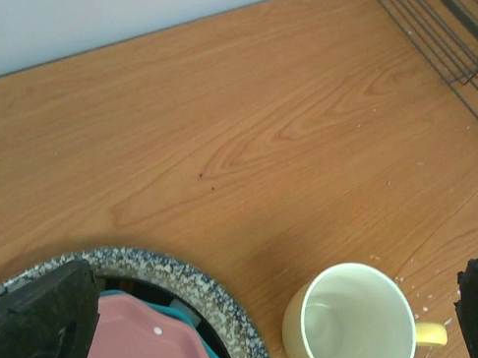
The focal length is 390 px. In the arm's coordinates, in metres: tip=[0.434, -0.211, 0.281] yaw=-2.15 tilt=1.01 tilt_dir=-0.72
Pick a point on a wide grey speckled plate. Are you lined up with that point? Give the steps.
Wide grey speckled plate: pixel (158, 268)
Spot straight below the gripper: (209, 348)
Error right in the picture ≈ -0.045 m
Error up in the picture ≈ 0.061 m
Picture right, in the arm's axes = (cos(yaw), sin(yaw)) = (cos(-2.15), sin(-2.15)) = (-0.547, -0.837)
Picture up, in the arm's axes = (-sin(yaw), cos(yaw)) = (0.837, -0.547)
Move = error right · picture right + error up · picture up = -0.045 · (-0.547, -0.837) + 0.061 · (0.837, -0.547) = (0.076, 0.004) m
Goal = tip + move = (0.434, -0.211) + (0.076, 0.004) = (0.510, -0.207) m
Length of the move = √(0.076² + 0.004²) = 0.076 m
Lined up (within 0.02 m)? 0.076 ≥ 0.02, so no
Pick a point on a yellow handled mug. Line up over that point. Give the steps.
Yellow handled mug: pixel (348, 326)
Spot straight below the gripper: (209, 348)
Error right in the picture ≈ 0.122 m
Error up in the picture ≈ 0.022 m
Picture right, in the arm's axes = (cos(yaw), sin(yaw)) = (cos(-2.15), sin(-2.15)) = (-0.547, -0.837)
Picture up, in the arm's axes = (-sin(yaw), cos(yaw)) = (0.837, -0.547)
Move = error right · picture right + error up · picture up = 0.122 · (-0.547, -0.837) + 0.022 · (0.837, -0.547) = (-0.048, -0.114) m
Goal = tip + move = (0.434, -0.211) + (-0.048, -0.114) = (0.386, -0.325) m
Length of the move = √((-0.048)² + (-0.114)²) = 0.124 m
Lined up before the move (within 0.02 m)? 0.124 ≥ 0.02, so no
